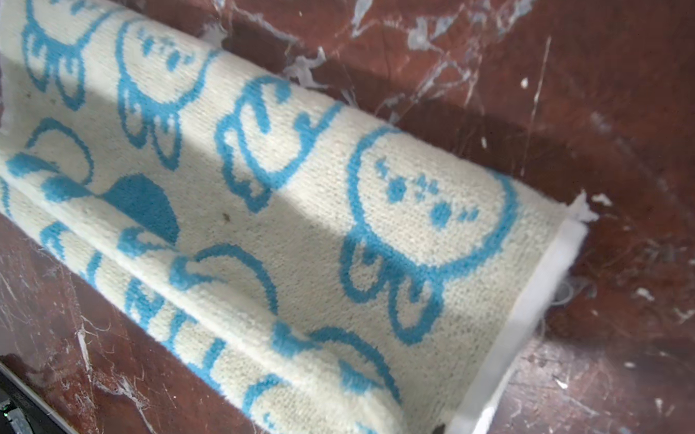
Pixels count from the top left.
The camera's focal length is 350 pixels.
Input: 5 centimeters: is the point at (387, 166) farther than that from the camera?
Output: yes
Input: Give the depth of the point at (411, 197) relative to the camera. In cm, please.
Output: 10.0
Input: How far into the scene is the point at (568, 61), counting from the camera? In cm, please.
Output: 9.2
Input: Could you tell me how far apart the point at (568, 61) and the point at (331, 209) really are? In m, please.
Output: 0.079
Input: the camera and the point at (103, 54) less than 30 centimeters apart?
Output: yes
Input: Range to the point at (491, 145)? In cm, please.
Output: 10.6
